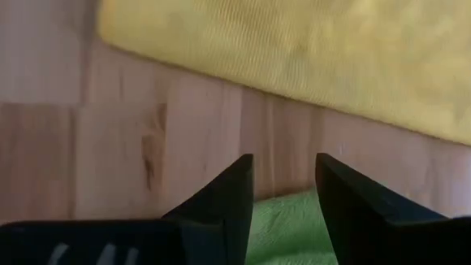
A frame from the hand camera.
**the cloth located at (383, 45) less than 0.07 m from the end effector fingertips
Reply YES or NO.**
NO

**Tell me the along-axis distance from the gripper's tips to the green towel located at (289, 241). Measure in m.**
0.030 m

**The gripper needs to line up with the green towel; what side-to-side move does that take (m)?**
right 0.006 m

**Which one, up or down in the camera frame, makes the tool point straight at the green towel?**
down

